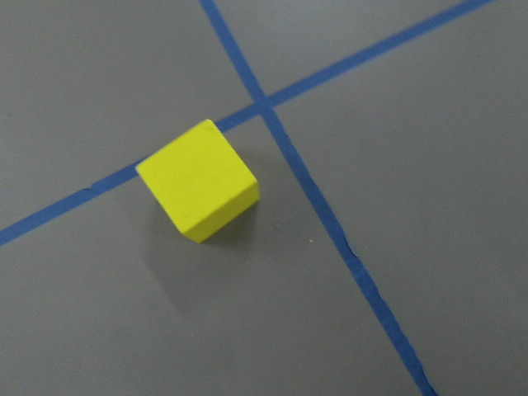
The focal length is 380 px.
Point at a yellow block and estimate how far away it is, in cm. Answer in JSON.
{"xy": [199, 179], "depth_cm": 21.6}
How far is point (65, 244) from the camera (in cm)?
26.0
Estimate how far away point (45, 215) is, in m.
0.264
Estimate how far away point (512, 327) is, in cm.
24.5
